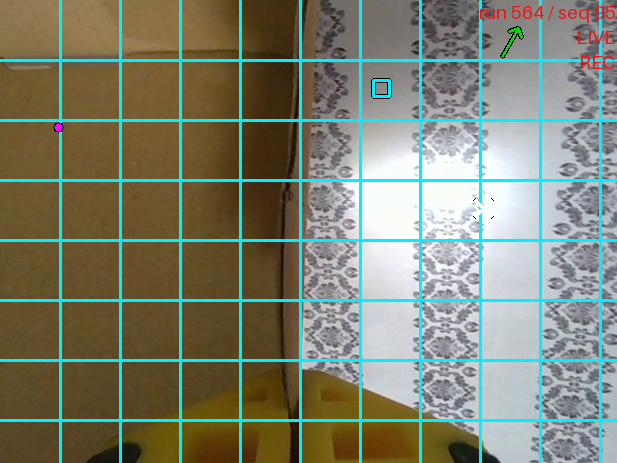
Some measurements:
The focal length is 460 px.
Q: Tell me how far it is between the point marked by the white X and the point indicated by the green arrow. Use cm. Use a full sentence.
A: The real-world distance between the point marked by the white X and the point indicated by the green arrow is approximately 16.8 cm.
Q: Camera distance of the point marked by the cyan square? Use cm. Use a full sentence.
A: In this image, the depth of the point marked by the cyan square is roughly 45.3 cm.
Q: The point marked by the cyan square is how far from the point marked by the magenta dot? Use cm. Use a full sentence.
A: The distance separating the point marked by the magenta dot and the point marked by the cyan square is roughly 36.5 cm.
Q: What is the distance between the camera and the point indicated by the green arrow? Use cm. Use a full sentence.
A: The distance between the lens and the point indicated by the green arrow is 40.4 cm.
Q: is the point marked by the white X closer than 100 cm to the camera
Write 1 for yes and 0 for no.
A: 1
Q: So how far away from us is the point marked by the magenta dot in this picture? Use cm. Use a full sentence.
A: Relative to the camera, the point marked by the magenta dot sits at a depth of 13.8 cm.
